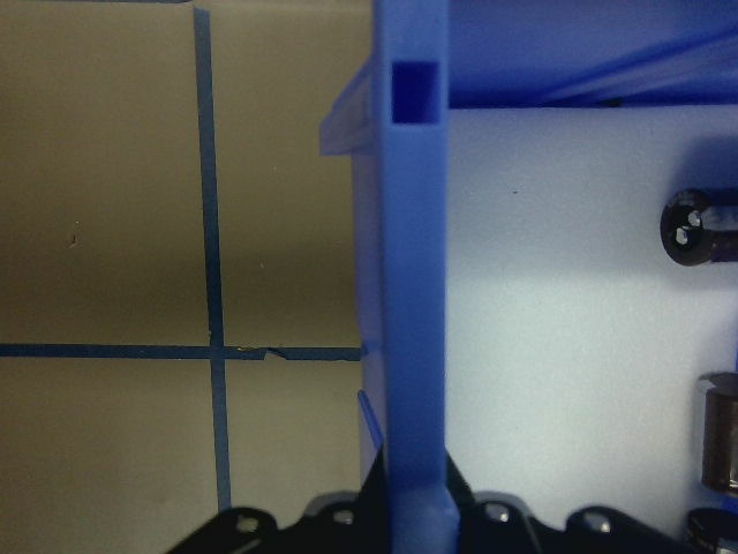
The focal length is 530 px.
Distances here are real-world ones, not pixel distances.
From point (338, 504) to point (70, 290) it is 33.5 cm.
The estimated distance from point (155, 83) to point (313, 379) is 22.9 cm.
Point (208, 392) is at a depth of 39.1 cm.
The camera is separated from point (338, 504) by 11.4 cm.
The distance between the lens and point (155, 83) is 35.0 cm.
